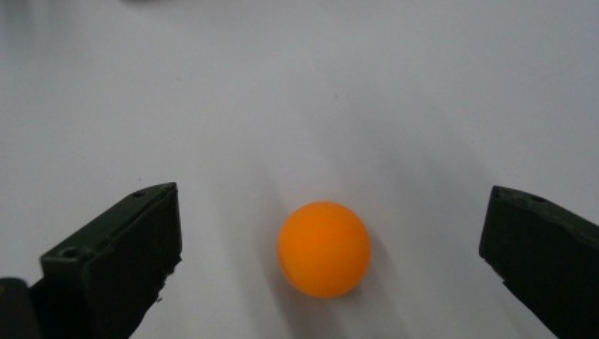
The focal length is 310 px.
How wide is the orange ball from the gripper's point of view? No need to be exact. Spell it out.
Thirty-eight millimetres.

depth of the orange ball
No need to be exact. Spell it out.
One hundred seventeen millimetres.

